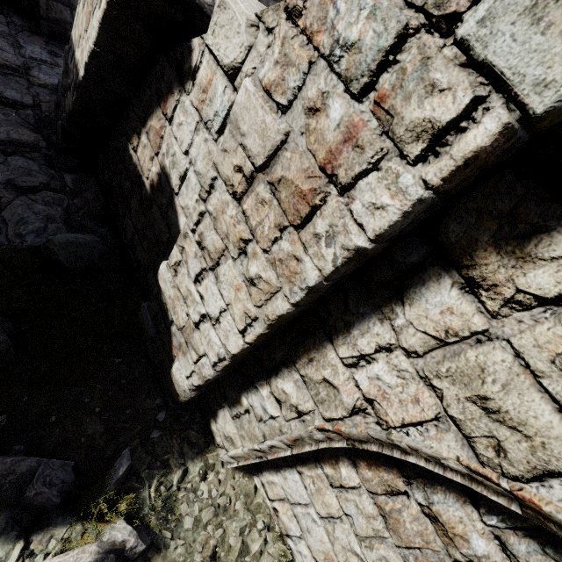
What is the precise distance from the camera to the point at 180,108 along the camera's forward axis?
2953 millimetres

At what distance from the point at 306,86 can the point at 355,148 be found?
1.50 ft

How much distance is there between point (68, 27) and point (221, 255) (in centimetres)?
910

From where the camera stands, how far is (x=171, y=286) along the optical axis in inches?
117

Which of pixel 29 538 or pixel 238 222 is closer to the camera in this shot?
pixel 238 222

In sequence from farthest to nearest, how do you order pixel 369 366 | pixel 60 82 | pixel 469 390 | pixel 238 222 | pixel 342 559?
pixel 60 82 → pixel 342 559 → pixel 238 222 → pixel 369 366 → pixel 469 390

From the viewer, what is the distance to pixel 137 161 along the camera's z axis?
13.0ft

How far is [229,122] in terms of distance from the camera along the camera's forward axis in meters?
1.89

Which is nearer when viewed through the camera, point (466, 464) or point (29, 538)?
point (466, 464)

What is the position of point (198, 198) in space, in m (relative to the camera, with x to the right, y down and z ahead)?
(-0.70, -0.70, 2.36)

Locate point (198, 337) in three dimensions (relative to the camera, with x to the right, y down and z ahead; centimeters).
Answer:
(-82, 56, 278)

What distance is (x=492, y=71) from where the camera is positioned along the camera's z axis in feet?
3.04

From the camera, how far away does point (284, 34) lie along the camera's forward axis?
4.91ft

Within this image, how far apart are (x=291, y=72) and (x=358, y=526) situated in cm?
350

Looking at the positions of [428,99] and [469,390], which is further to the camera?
[469,390]

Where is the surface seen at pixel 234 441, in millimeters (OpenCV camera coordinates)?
(-539, 1875, 3287)

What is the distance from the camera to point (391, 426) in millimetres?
1811

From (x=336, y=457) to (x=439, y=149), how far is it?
2581 mm

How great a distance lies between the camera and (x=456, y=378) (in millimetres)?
1493

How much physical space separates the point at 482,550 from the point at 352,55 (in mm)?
2938

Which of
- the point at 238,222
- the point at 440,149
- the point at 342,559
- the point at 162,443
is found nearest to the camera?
the point at 440,149

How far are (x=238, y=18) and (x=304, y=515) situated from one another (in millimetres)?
4620

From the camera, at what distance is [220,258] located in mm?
2268
